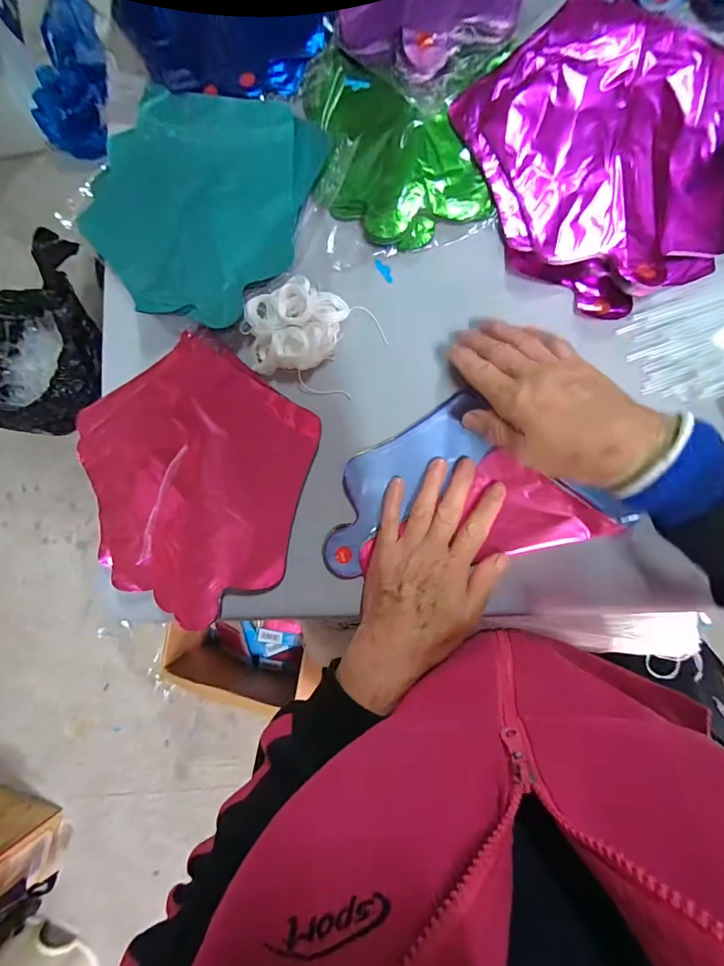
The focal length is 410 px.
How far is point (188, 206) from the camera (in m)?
0.392
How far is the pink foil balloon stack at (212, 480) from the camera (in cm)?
38.6
